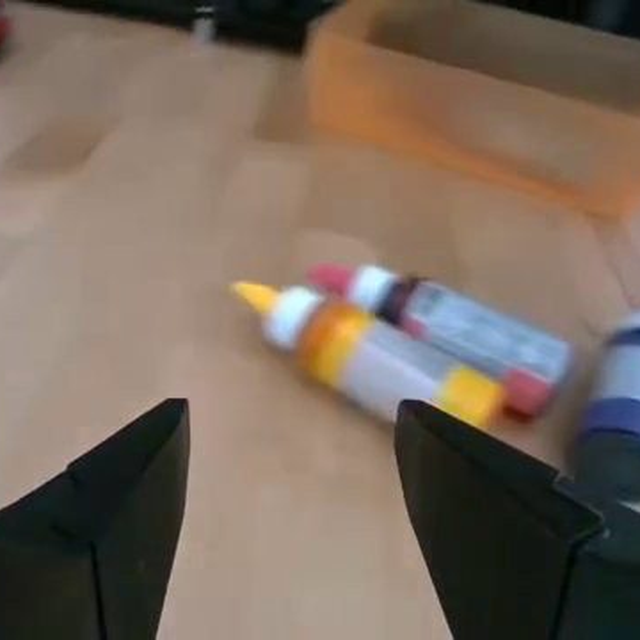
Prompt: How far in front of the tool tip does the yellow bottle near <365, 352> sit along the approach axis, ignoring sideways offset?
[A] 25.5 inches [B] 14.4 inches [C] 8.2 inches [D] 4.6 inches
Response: D

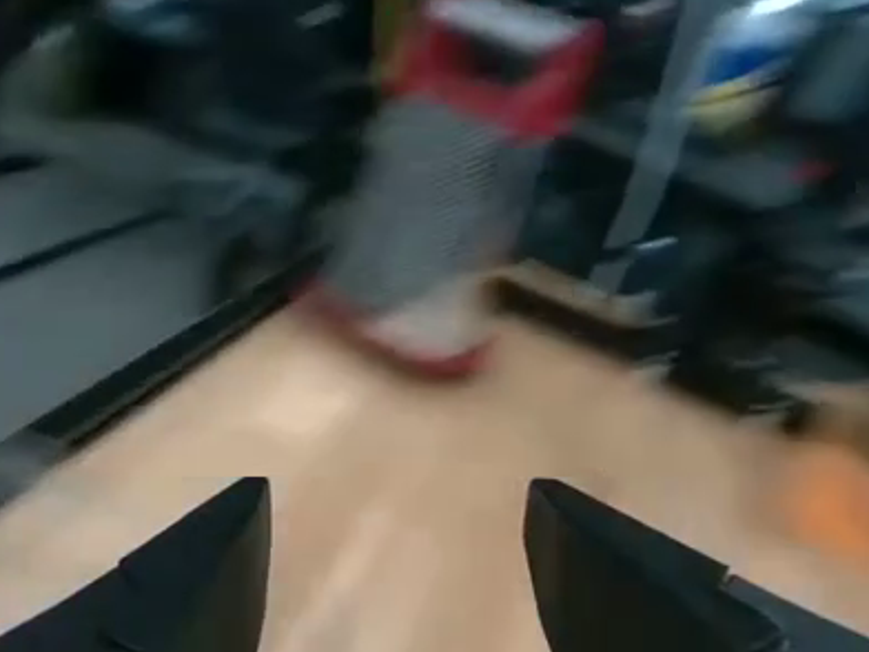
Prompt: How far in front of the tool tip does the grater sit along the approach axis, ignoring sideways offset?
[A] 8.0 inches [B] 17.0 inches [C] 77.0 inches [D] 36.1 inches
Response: B

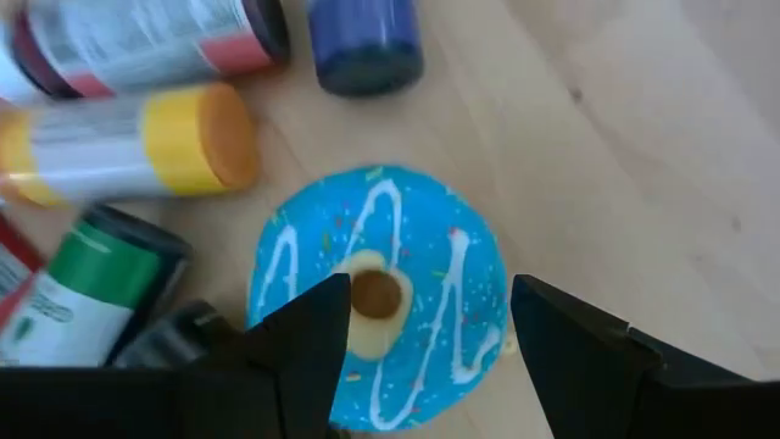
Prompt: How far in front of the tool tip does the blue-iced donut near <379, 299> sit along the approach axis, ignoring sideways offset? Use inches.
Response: 0.3 inches

